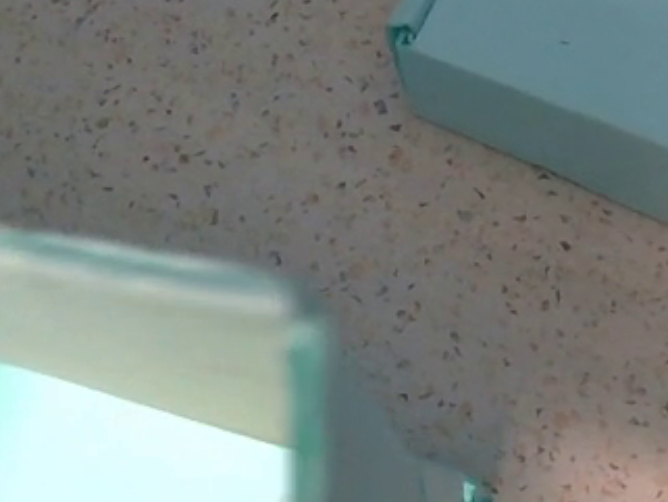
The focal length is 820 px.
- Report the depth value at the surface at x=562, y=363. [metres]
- 0.205 meters.
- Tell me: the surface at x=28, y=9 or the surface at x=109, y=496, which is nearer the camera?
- The surface at x=109, y=496.
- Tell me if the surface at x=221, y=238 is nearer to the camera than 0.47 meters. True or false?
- True.
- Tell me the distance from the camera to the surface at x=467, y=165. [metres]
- 0.223 meters.
